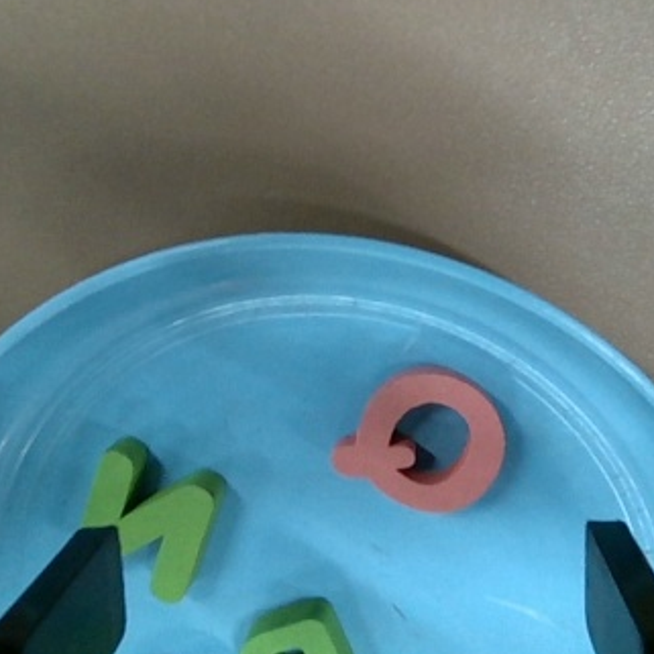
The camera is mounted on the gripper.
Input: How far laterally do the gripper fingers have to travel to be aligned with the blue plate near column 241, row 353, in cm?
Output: left 2.7 cm
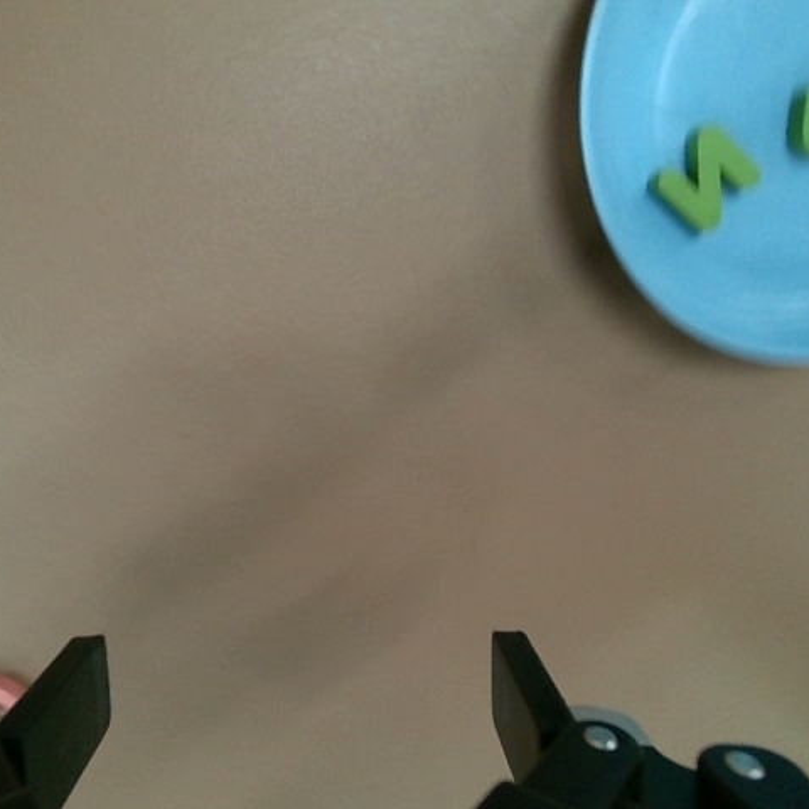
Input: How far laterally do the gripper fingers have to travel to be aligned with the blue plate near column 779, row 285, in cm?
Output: right 19.2 cm
